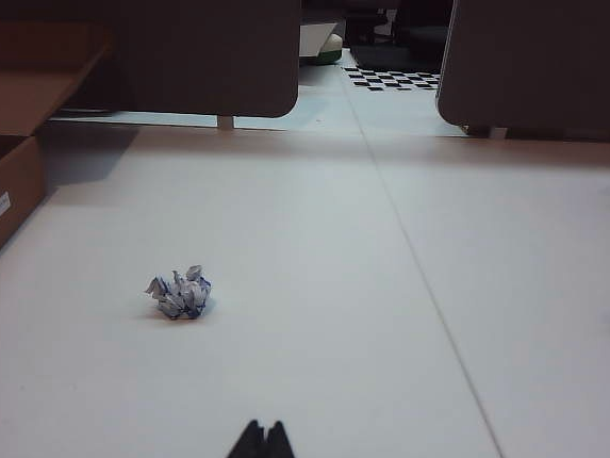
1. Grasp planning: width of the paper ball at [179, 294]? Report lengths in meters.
About 0.039 meters across.
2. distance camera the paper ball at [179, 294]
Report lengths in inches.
Around 13.3 inches.
